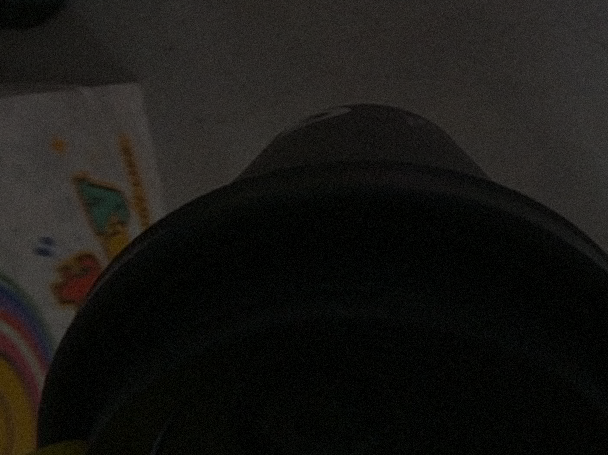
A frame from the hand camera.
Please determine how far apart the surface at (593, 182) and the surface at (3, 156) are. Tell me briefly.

Estimated: 27.0 centimeters.

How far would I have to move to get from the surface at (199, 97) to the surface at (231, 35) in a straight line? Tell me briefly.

Around 3.8 centimeters.

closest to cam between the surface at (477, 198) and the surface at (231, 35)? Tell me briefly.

The surface at (477, 198) is nearer.

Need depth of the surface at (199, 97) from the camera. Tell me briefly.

37.2 centimeters, roughly.

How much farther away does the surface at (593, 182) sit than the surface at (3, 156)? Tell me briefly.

Roughly 7.1 centimeters farther from the camera.

